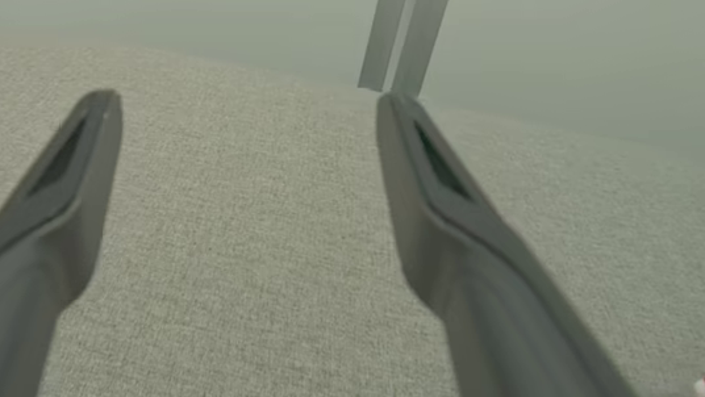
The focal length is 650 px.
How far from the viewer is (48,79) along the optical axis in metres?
0.424

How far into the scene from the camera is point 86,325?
0.266 metres

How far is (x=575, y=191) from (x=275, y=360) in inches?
9.94

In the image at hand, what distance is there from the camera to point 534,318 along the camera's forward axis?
76 mm

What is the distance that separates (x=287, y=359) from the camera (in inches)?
11.00

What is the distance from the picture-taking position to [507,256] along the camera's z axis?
0.083m

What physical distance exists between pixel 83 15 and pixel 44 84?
0.393 m

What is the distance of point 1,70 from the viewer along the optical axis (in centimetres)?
42.4

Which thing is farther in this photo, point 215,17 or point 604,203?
point 215,17

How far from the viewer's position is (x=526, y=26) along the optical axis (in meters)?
0.804

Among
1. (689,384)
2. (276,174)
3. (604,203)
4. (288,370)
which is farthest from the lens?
(604,203)

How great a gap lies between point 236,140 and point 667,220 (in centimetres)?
26.8

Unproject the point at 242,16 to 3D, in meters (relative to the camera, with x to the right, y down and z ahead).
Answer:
(-0.135, -0.227, 0.775)

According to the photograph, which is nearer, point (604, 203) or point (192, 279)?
point (192, 279)

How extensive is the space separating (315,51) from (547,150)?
0.393 metres

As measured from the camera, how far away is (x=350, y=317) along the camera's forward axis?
0.304 m

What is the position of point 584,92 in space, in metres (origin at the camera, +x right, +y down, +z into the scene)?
(0.284, -0.135, 0.852)

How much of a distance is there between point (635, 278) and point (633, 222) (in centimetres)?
6.0

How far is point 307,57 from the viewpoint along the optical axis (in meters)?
0.812

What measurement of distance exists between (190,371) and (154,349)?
17mm

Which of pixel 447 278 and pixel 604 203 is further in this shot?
pixel 604 203

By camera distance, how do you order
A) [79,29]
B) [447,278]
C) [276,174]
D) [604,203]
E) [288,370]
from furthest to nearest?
[79,29] > [604,203] > [276,174] > [288,370] > [447,278]

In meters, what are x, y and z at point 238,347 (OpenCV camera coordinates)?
(-0.048, 0.061, 0.277)
